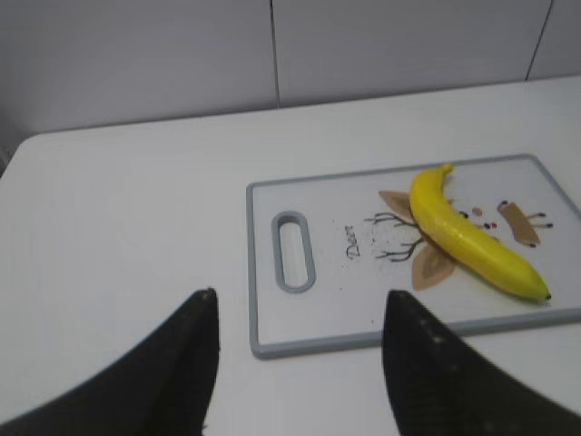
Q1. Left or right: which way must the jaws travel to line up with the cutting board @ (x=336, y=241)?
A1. Right

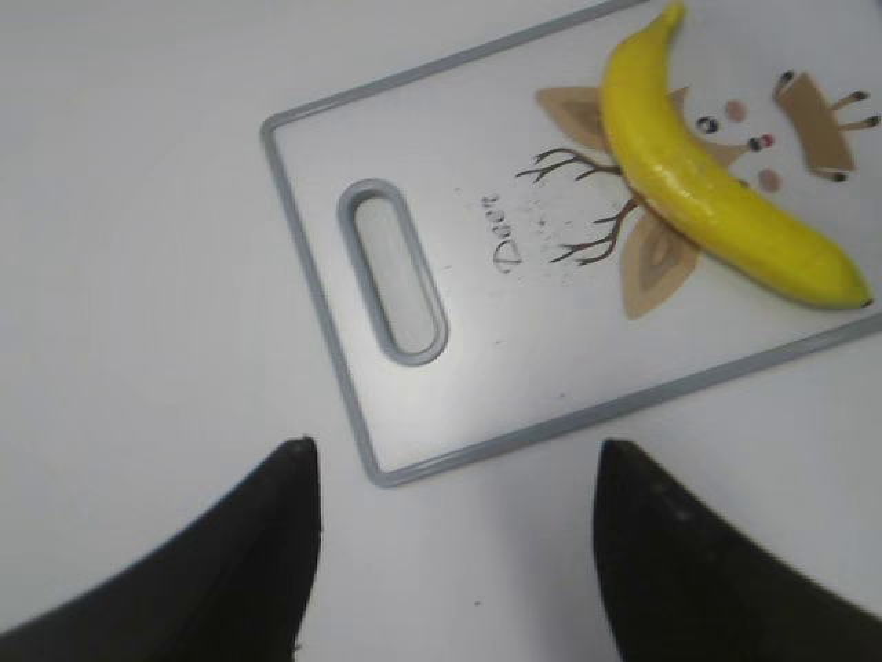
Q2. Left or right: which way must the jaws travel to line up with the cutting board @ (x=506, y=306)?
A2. Right

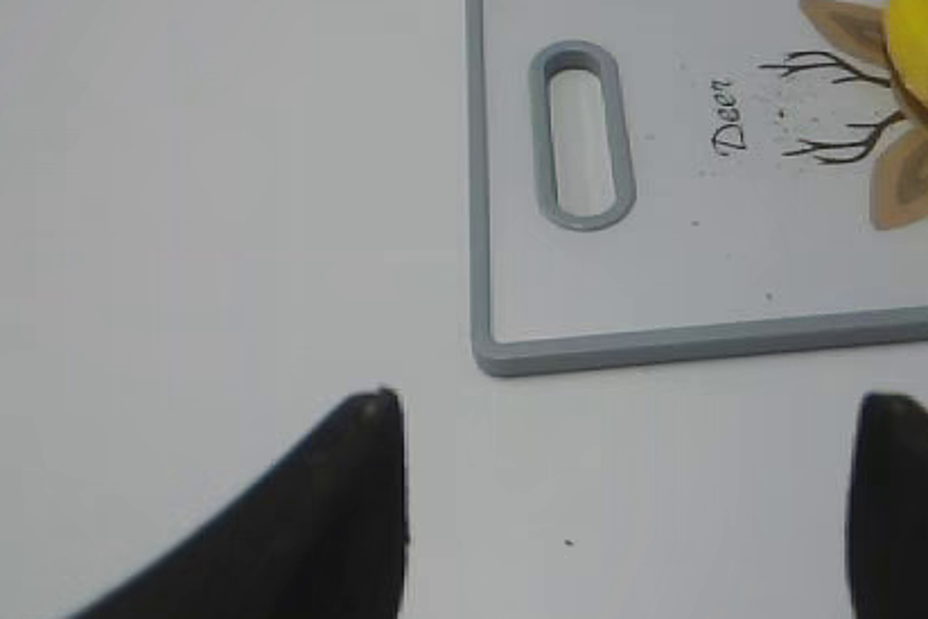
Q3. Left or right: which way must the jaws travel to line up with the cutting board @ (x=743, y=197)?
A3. Right

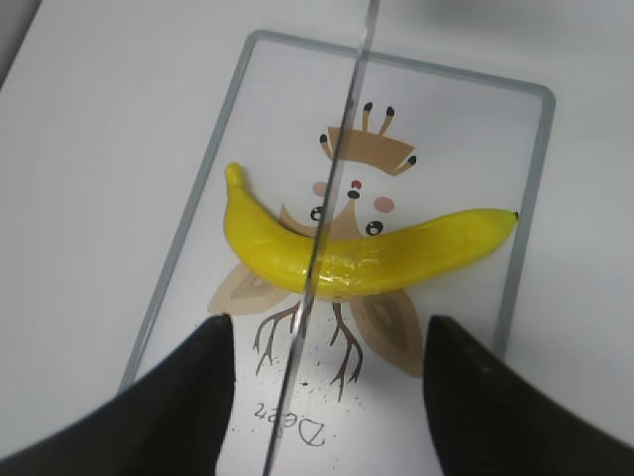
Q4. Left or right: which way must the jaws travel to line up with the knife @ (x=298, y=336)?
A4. Left

